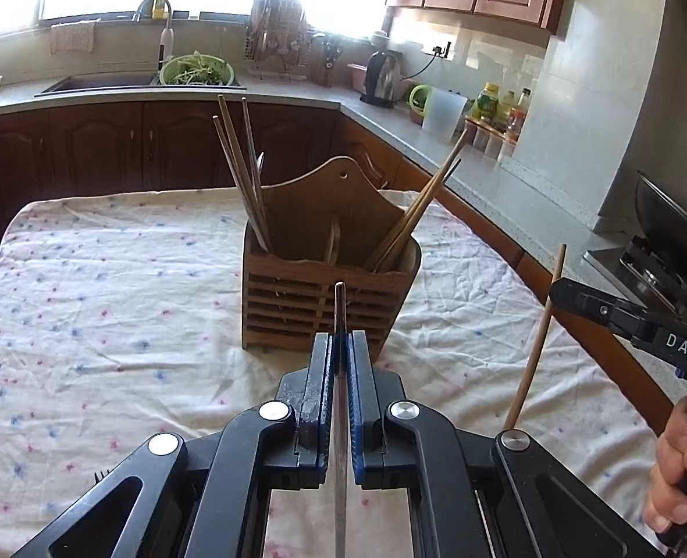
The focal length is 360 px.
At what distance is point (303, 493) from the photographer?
244 millimetres

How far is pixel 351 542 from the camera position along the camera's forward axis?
8.60 inches

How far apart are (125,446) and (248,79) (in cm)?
144.5

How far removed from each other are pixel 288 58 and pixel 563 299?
158.2cm

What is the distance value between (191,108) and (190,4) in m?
0.759

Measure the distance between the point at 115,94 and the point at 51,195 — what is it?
17.83 inches

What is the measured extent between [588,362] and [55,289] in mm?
712

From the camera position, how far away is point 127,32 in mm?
1092

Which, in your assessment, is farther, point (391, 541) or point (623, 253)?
point (623, 253)

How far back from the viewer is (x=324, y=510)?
0.775 ft

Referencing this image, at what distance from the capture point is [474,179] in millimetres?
794

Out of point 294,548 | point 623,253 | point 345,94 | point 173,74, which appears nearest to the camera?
point 294,548

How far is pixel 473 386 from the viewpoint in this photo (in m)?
0.368

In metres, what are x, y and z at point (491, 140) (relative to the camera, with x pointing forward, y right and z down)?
(1.043, 0.489, -0.443)

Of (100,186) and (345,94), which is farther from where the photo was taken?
(345,94)

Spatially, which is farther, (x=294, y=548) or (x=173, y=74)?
(x=173, y=74)

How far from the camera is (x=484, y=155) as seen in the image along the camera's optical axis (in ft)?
3.507

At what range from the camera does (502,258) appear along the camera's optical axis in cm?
62.0

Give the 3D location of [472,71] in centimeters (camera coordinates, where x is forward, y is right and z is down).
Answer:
(128.6, 56.2, -88.1)

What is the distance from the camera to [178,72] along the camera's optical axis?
1.137 meters

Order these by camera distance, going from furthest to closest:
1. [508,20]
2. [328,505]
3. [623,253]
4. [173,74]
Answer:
[173,74]
[508,20]
[623,253]
[328,505]

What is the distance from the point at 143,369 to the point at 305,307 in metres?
0.165

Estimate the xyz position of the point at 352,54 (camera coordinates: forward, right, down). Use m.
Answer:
(1.562, 0.053, -1.131)
